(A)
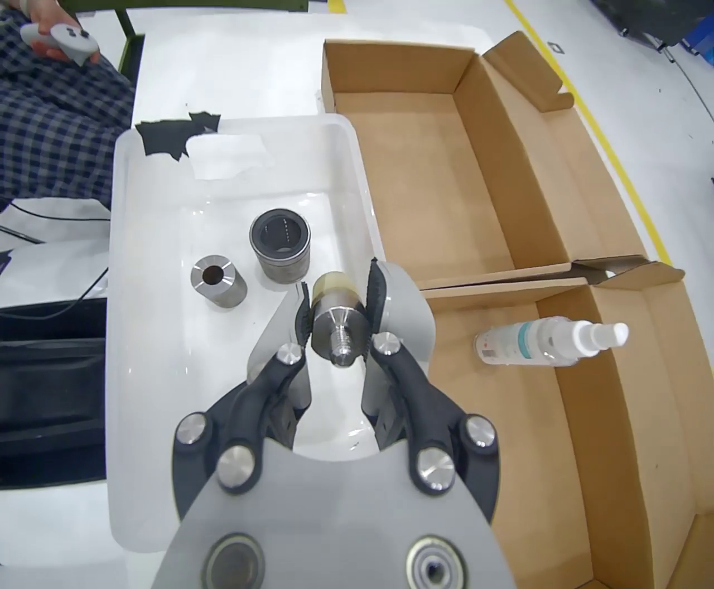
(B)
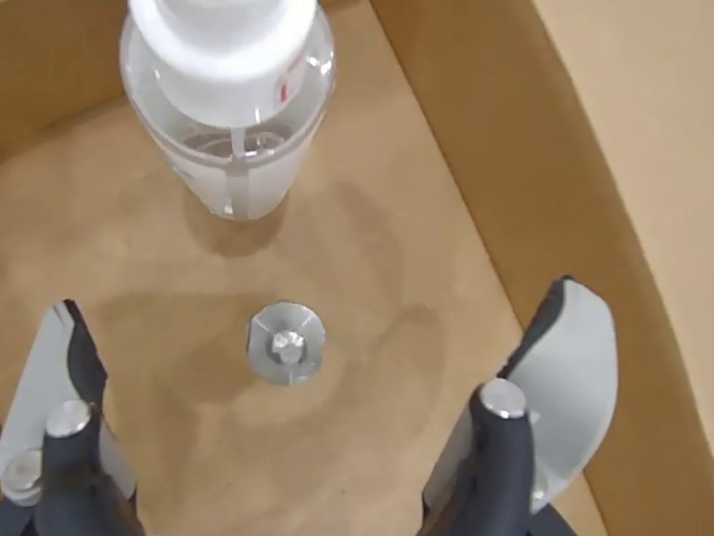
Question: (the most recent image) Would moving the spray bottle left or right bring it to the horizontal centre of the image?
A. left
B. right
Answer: B.

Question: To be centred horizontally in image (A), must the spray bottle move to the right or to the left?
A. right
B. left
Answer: B.

